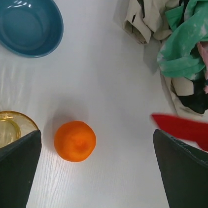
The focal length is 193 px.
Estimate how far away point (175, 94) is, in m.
0.542
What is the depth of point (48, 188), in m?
0.360
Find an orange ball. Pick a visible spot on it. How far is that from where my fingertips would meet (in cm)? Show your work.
Where the fingertips would meet: at (96, 132), depth: about 14.9 cm
Orange ball: at (74, 141), depth: about 32.9 cm
Ahead = object depth - fingertip depth = 32.9 - 14.9 = 18.0 cm
Right of the fingertips: about -4.0 cm
Down from the fingertips: about 3.6 cm
Total distance = sqrt(ahead^2 + right^2 + down^2) = sqrt(18.0^2 + (-4.0)^2 + 3.6^2) = 18.8 cm
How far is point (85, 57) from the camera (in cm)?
40.0
